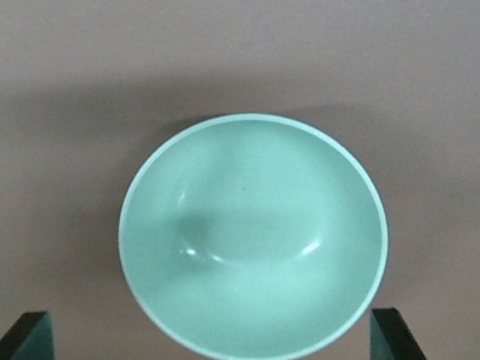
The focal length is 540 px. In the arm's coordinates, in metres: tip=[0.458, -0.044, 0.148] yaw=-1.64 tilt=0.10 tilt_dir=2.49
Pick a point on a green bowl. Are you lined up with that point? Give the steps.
Green bowl: pixel (254, 239)
Where the gripper would land: (241, 174)
Gap right in the picture ~ 0.007 m
Gap up in the picture ~ -0.041 m
Picture right, in the arm's axes = (cos(yaw), sin(yaw)) = (cos(-1.64), sin(-1.64)) = (-0.069, -0.998)
Picture up, in the arm's axes = (-sin(yaw), cos(yaw)) = (0.998, -0.069)
Move = gap right * picture right + gap up * picture up = 0.007 * (-0.069, -0.998) + (-0.041) * (0.998, -0.069) = (-0.041, -0.004) m
New position = tip + move = (0.458, -0.044) + (-0.041, -0.004) = (0.417, -0.048) m
Length of the move = sqrt((-0.041)**2 + (-0.004)**2) = 0.041 m
Lined up (within 0.02 m)? 0.041 >= 0.02, so no
